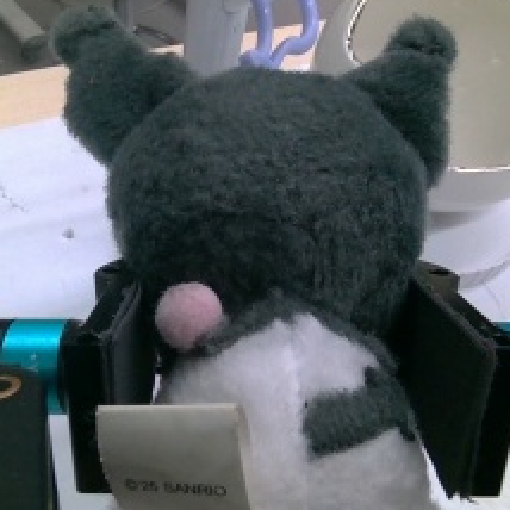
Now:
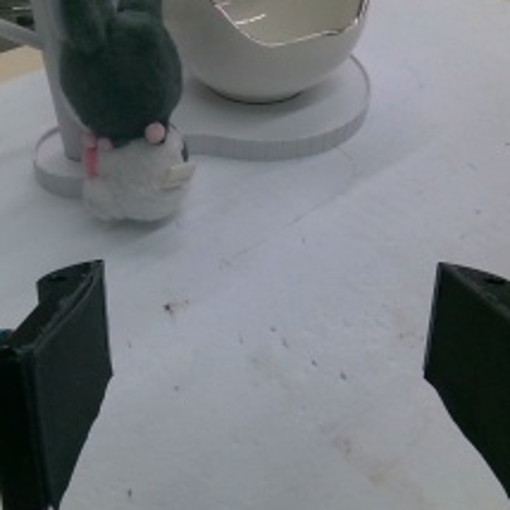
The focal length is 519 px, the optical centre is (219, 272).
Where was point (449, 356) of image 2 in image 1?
on the gripper
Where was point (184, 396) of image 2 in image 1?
out of view
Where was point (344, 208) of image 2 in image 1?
hidden
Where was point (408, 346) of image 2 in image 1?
out of view
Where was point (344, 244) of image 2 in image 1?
hidden
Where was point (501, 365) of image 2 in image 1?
on the gripper
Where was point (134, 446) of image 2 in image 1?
out of view
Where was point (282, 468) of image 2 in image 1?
out of view
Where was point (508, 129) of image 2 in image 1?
out of view
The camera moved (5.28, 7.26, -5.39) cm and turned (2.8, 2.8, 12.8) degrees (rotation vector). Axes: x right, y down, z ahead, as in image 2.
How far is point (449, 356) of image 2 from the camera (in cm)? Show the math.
In image 1: it moves with the camera, so can't triangulate
Depth by eye ≈ 10.3 cm
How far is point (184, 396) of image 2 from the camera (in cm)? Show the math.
In image 1: out of view, so can't triangulate
Depth by eye ≈ 22.4 cm
